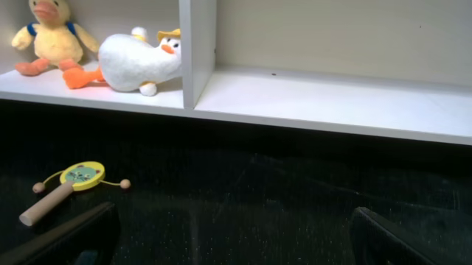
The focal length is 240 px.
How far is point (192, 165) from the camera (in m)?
0.356
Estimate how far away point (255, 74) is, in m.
0.435
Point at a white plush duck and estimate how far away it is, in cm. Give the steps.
Pixel: (140, 62)
Endpoints: (121, 91), (124, 34)
Size in the image = √((124 - 121)² + (91 - 34)²) = 57 px
Real size ≈ 7.6 cm
Distance = focal length · real size / size in the image = 240 · 7.6 / 57 = 32.0 cm
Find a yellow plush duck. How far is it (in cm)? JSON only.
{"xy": [49, 39], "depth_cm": 37.6}
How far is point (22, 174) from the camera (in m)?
0.322
